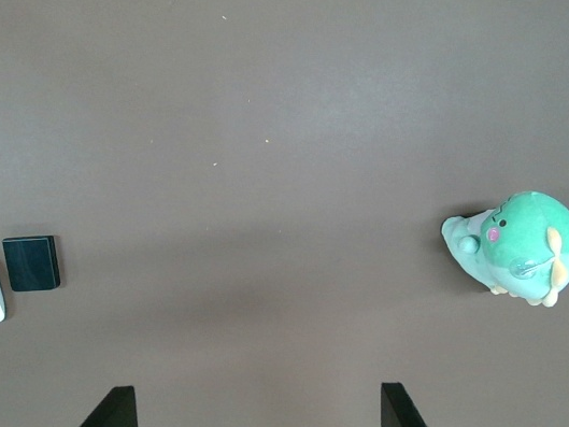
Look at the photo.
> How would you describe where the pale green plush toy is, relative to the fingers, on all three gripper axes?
27.2 centimetres right, then 1.7 centimetres up, then 29.0 centimetres forward.
